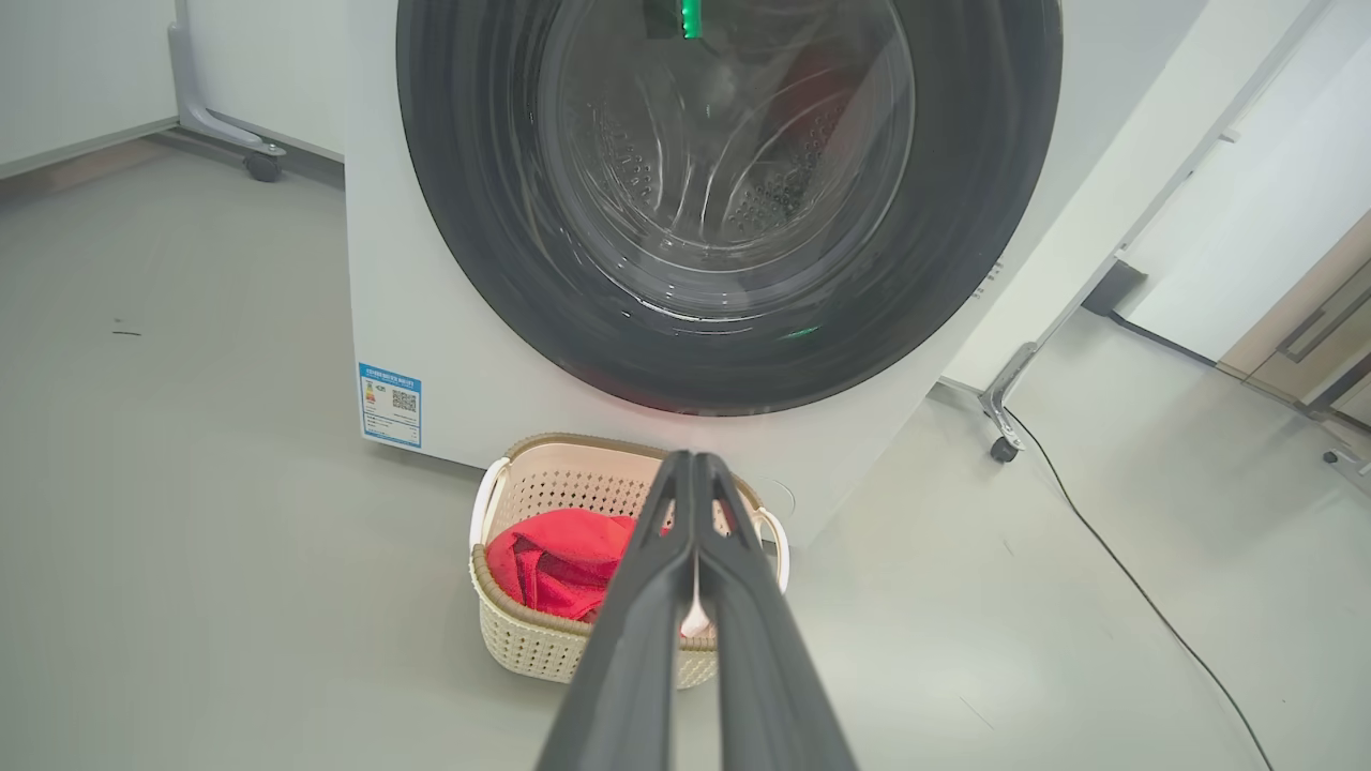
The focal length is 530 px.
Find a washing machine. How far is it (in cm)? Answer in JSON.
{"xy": [692, 194], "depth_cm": 47.4}
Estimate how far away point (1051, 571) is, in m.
0.88
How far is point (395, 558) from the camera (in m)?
0.52
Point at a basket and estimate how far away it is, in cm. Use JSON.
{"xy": [563, 469], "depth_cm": 54.8}
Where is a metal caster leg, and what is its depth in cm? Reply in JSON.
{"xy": [1007, 446], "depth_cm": 111.3}
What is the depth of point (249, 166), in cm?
101.5
